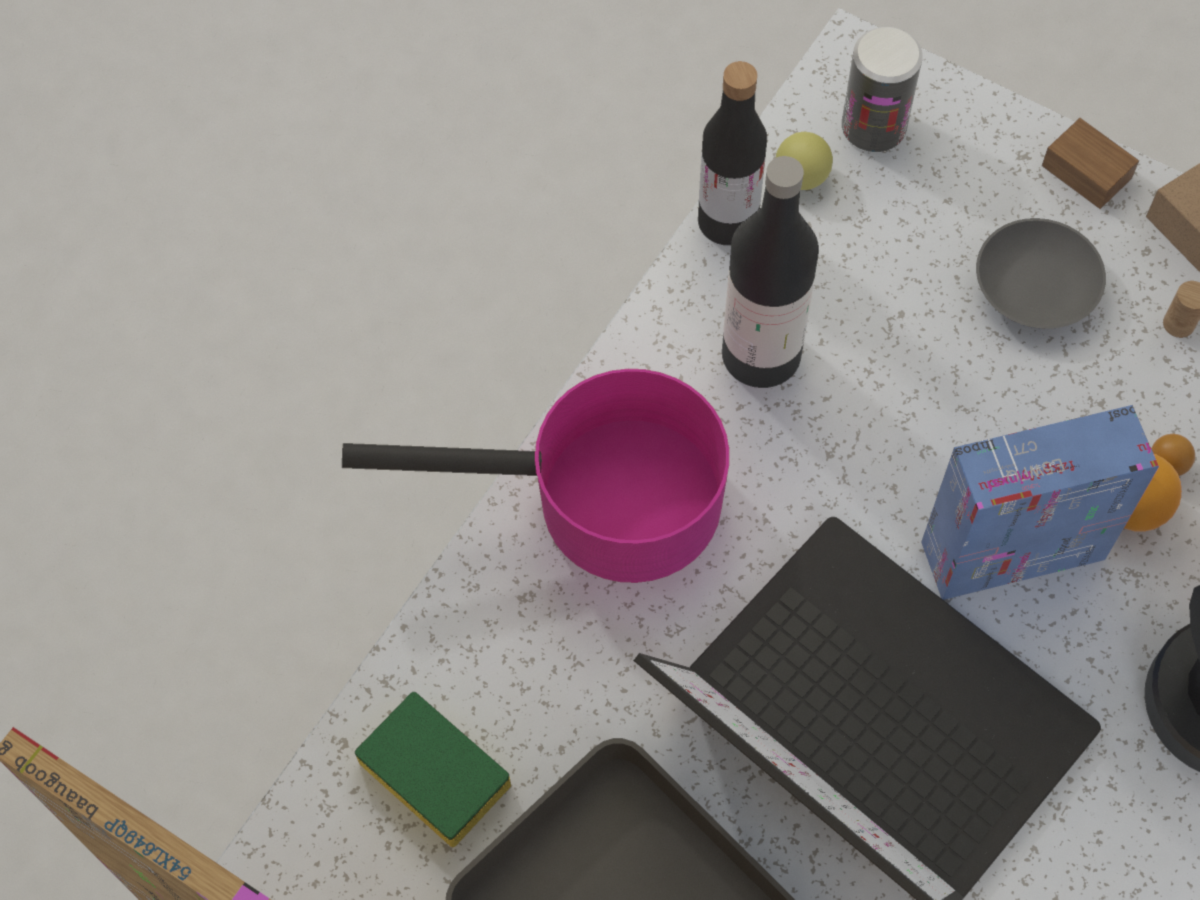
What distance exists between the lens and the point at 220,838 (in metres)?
2.544

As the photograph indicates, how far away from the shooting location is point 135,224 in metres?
2.977

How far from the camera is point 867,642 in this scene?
1668 millimetres

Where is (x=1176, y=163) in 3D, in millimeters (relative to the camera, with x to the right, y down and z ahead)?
(909, -452, 3002)

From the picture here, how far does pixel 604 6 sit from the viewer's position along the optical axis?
3154mm

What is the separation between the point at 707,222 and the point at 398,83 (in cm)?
137.0

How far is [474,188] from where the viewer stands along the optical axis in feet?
9.836

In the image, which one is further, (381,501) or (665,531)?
(381,501)

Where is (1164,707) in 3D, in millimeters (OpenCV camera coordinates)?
(479, 218, 1614)

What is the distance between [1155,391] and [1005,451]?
0.314m

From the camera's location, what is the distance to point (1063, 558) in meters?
1.679

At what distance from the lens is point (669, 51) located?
3.112 metres

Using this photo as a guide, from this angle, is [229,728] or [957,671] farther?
[229,728]

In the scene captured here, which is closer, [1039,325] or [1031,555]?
[1031,555]

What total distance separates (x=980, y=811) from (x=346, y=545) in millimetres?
1332

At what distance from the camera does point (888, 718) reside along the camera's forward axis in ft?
5.371

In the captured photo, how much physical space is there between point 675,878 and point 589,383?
0.436 metres
